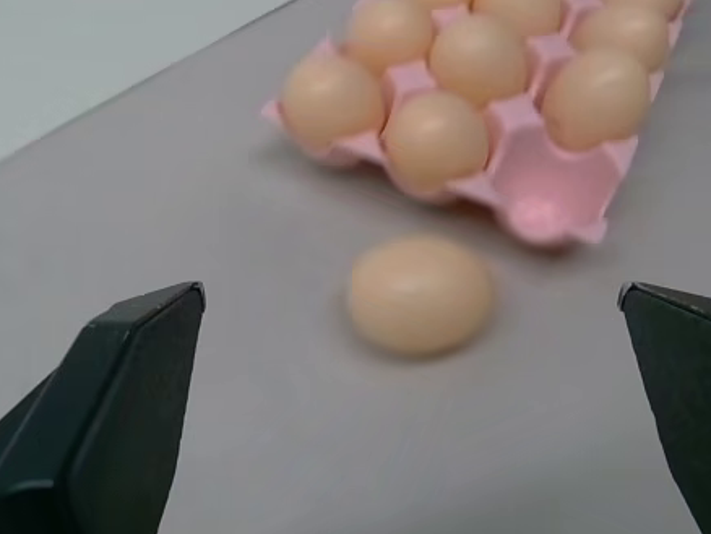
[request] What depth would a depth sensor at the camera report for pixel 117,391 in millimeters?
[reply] 67 mm
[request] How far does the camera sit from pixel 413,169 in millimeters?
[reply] 226 mm
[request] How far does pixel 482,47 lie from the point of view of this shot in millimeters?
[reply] 245 mm
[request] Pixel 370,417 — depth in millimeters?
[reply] 186 mm
